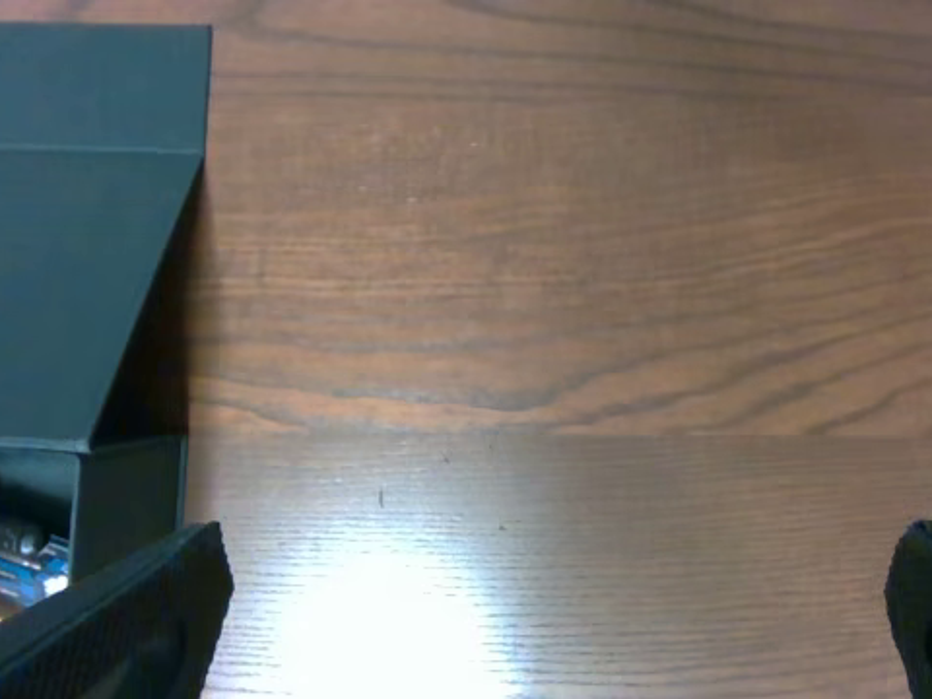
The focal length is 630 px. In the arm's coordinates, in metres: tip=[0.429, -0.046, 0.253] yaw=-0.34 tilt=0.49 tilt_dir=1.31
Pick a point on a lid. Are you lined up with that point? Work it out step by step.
Lid: pixel (57, 109)
Where the gripper would land: (545, 437)
Gap right in the picture: about -0.298 m
Gap up in the picture: about 0.194 m
Picture right, in the arm's axes = (cos(yaw), sin(yaw)) = (cos(-0.34), sin(-0.34)) = (0.943, -0.333)
Picture up, in the arm's axes = (-sin(yaw), cos(yaw)) = (0.333, 0.943)
Move = gap right * picture right + gap up * picture up = -0.298 * (0.943, -0.333) + 0.194 * (0.333, 0.943) = (-0.216, 0.282) m
Goal = tip + move = (0.429, -0.046) + (-0.216, 0.282) = (0.213, 0.236) m
Length of the move = sqrt((-0.216)^2 + 0.282^2) = 0.355 m
Lined up (within 0.02 m)? 0.355 >= 0.02, so no
